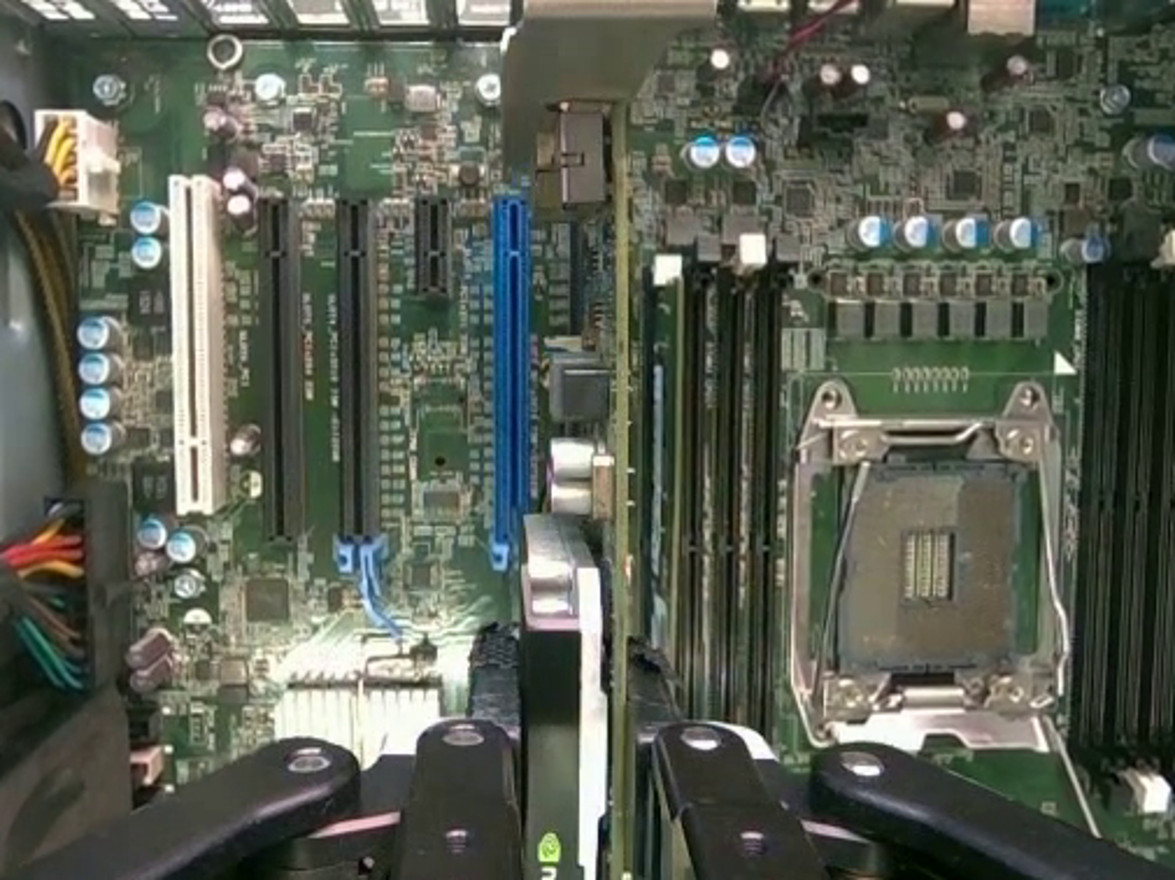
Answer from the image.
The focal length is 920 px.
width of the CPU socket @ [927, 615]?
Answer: Around 7.4 centimetres.
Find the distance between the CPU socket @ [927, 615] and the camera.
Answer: Around 25.4 centimetres.
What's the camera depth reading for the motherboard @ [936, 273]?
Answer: Around 24.9 centimetres.
